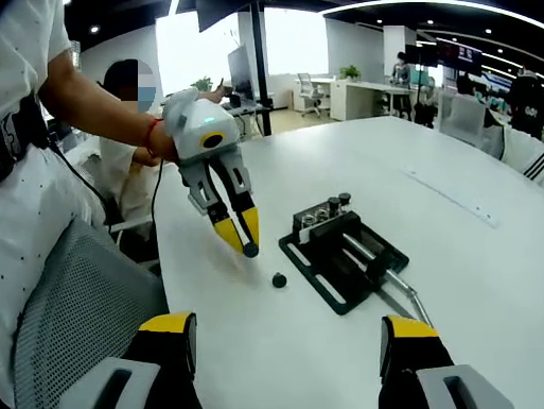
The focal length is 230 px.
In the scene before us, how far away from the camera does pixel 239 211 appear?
27.7 cm

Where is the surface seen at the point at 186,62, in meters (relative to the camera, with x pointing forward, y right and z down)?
(3.493, -1.680, -2.739)

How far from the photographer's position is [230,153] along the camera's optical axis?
0.29 metres

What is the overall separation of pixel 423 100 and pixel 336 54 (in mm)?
2469

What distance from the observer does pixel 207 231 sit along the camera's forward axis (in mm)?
387

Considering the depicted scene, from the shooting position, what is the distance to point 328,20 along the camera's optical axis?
156.46 inches

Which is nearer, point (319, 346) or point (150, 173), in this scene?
point (319, 346)

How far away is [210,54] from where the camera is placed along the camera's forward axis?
360.2 cm

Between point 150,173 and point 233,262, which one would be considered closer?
point 233,262

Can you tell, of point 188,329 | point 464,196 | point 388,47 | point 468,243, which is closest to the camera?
point 188,329

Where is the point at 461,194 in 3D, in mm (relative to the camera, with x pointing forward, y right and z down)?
(408, 463, -28)

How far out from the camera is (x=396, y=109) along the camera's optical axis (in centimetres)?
347.3

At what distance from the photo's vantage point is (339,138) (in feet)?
2.44

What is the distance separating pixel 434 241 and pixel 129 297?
47.2 centimetres

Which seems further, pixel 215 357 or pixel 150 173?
pixel 150 173

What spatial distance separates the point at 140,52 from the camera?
299.8 cm

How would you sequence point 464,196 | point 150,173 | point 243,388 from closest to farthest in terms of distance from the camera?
point 243,388
point 464,196
point 150,173

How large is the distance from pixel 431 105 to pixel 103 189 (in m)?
4.68

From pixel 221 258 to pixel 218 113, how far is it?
0.683 ft

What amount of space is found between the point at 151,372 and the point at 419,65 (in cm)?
423.7

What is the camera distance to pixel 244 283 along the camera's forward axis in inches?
11.37

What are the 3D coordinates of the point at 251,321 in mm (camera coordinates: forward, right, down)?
(240, -25, 137)

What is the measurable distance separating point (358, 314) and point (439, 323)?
0.11 m
